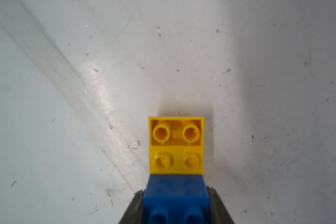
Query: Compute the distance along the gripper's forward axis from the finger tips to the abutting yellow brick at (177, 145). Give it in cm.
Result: It's 1.0 centimetres.
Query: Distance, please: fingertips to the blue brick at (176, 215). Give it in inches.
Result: Around 0.8 inches, I'd say.
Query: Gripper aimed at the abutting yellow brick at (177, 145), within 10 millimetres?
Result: no
